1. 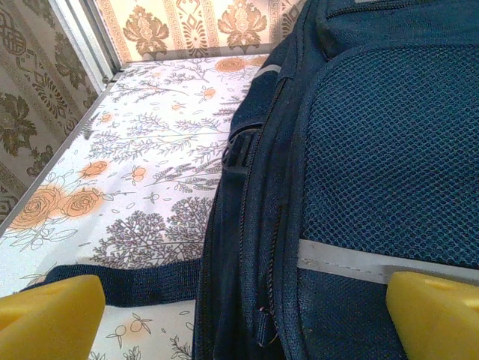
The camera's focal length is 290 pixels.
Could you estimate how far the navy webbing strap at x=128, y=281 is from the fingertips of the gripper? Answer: It's 12 centimeters.
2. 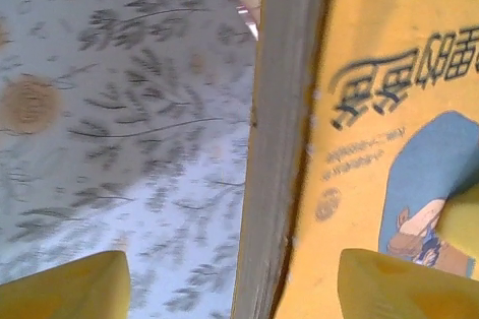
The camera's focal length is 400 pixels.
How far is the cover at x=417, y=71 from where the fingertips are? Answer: About 7 centimeters straight-line.
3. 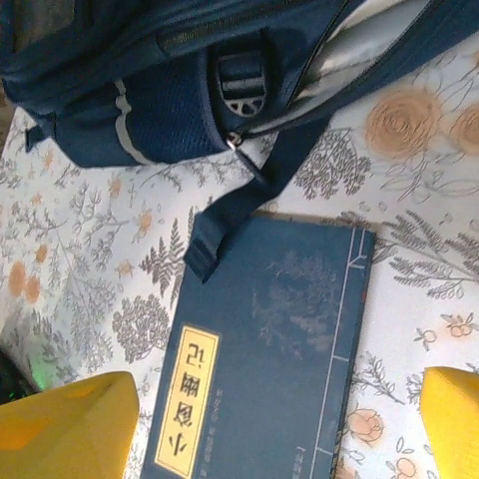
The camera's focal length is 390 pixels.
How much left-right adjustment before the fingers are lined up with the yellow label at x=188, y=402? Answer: My estimate is 6 centimeters left.
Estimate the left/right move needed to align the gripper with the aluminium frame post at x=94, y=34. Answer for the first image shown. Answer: It comes to 21 centimeters left.
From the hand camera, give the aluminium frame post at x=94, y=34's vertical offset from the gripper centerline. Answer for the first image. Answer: Offset is 8 centimeters up.
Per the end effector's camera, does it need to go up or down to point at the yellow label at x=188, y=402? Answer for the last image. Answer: Go down.
